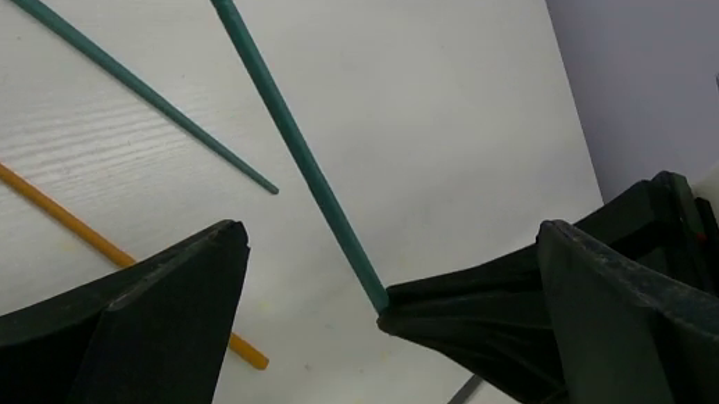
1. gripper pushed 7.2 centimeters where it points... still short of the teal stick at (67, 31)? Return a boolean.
True
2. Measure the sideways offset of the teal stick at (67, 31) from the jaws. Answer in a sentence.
To be in line with the teal stick at (67, 31), the fingertips should slide 15.6 centimeters left.
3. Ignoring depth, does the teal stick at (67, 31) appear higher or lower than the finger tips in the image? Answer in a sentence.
The teal stick at (67, 31) is higher in the image.
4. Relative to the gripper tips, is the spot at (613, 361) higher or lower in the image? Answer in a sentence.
The spot at (613, 361) is lower in the image.
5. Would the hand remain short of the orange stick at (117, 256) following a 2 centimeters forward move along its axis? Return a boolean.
True
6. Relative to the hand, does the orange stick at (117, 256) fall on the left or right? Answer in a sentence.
With the gripper as reference, the orange stick at (117, 256) sits to the left.
